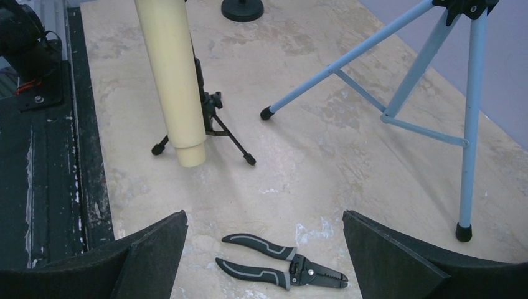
Relative to the jaws, the side-to-side position of the tripod near x=212, y=99 is 79 millimeters left.
The approach depth from the fingertips to the light-blue stand leg near x=477, y=40 is about 210 millimeters.
In the pointing direction, the distance still to close between the jaws and the tripod near x=212, y=99 is 271 millimeters.
